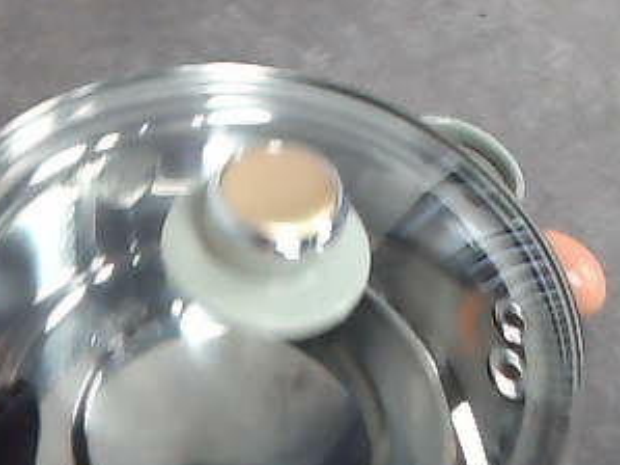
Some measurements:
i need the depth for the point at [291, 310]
I'd say 30.0 centimeters.
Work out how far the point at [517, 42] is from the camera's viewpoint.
Roughly 69.7 centimeters from the viewpoint.
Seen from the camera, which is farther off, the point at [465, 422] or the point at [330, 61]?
The point at [330, 61], I'd say.
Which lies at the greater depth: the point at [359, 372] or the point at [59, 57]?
The point at [59, 57] is the more distant one.
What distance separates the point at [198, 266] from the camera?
30.8 centimeters, roughly.
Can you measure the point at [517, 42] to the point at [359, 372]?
It's about 35.8 centimeters.
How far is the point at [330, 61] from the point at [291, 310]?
37.6 centimeters or so.
